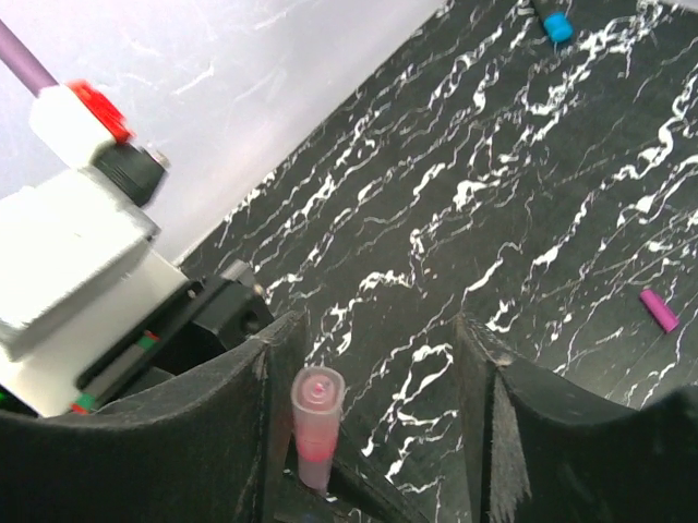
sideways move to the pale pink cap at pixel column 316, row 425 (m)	0.016 to the left
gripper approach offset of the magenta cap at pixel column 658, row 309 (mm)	154
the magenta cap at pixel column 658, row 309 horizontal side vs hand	right
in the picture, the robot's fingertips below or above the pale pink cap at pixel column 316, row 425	above
